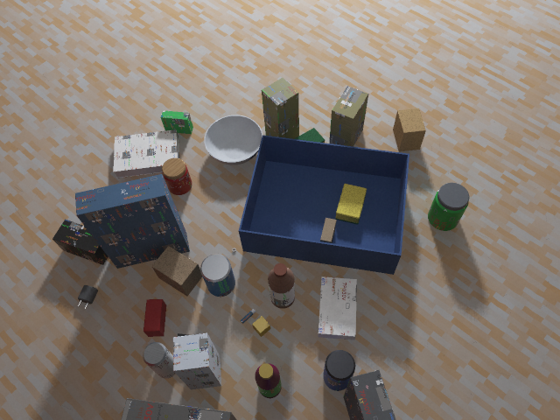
1. Which one's nearer, the book at x=144, y=152 or the block at x=155, y=318?
The block
2. Tell me which of the bowl at x=233, y=139 and the point at x=400, y=240 is more distant from the lens.
The bowl at x=233, y=139
3. the camera and the point at x=256, y=146 less than 200 cm apart? Yes or no?
Yes
